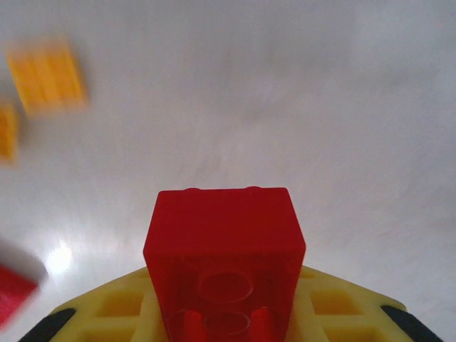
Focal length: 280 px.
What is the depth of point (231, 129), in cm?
20.1
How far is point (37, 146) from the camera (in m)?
0.174
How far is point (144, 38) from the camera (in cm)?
17.4
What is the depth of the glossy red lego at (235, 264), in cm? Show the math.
True size ≈ 3.0 cm
Edges: (147, 264), (301, 264)
Size in the image = 301 − 147 = 154 px
Distance = focal length × true size ÷ size in the image = 280 × 3.0 ÷ 154 = 5.5 cm
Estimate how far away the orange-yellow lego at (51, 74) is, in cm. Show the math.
True size ≈ 3.3 cm
Edges: (16, 84), (77, 67)
Size in the image = √((77 − 16)² + (84 − 67)²) = 63 px
Distance = focal length × true size ÷ size in the image = 280 × 3.3 ÷ 63 = 14.7 cm
